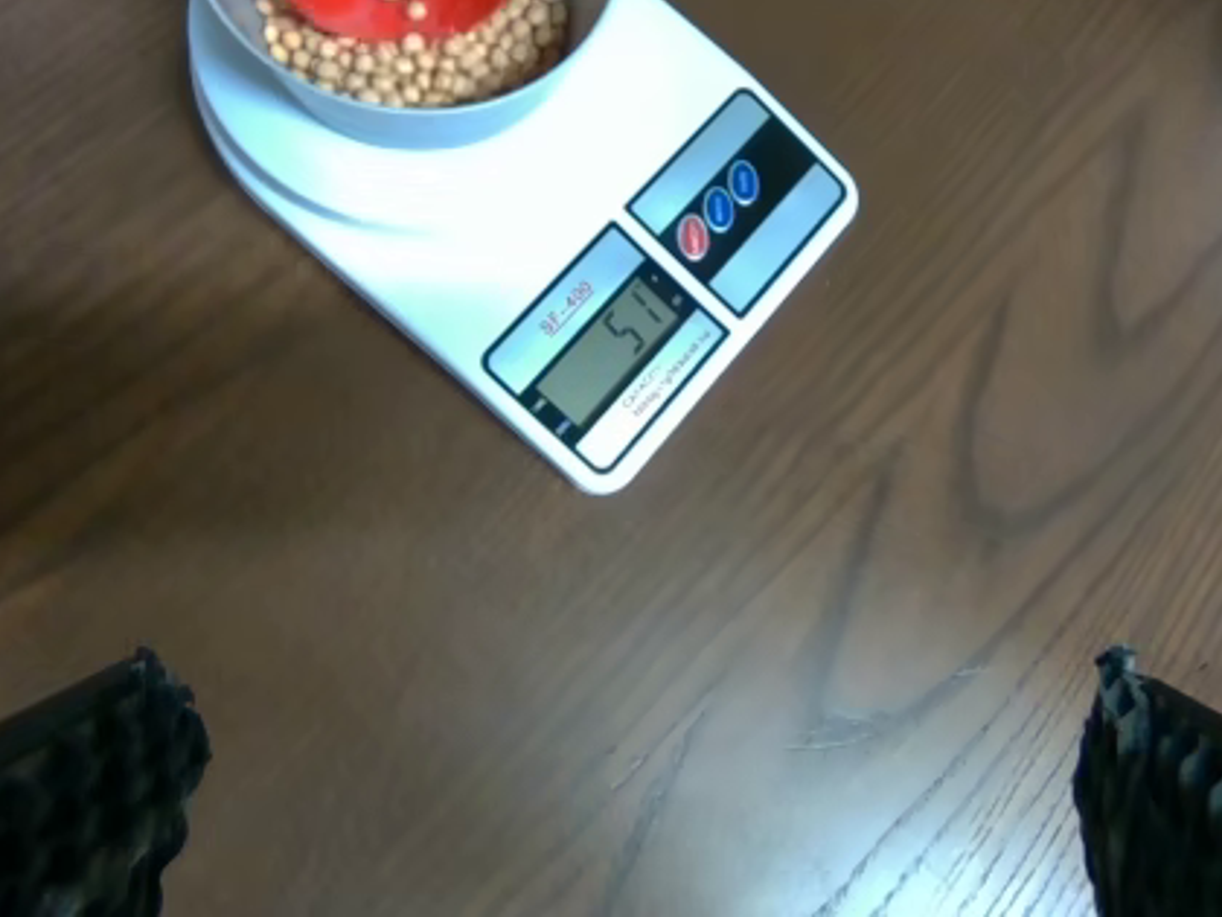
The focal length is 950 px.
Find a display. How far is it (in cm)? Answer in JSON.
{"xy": [635, 321], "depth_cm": 31.7}
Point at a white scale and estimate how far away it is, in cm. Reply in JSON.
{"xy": [577, 251], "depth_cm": 31.3}
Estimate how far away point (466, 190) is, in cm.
29.8
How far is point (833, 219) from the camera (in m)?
0.341
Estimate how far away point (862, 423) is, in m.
0.341
